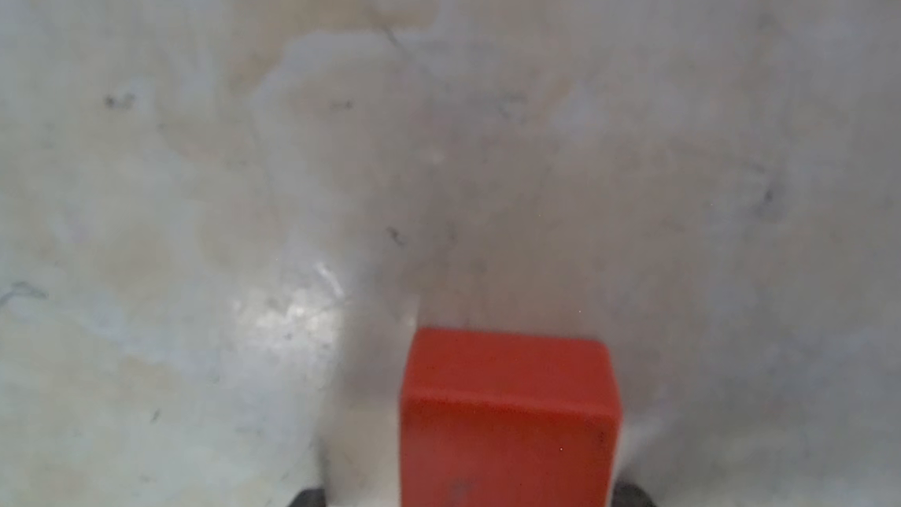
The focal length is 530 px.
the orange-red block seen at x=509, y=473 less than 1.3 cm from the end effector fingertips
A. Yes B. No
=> B.
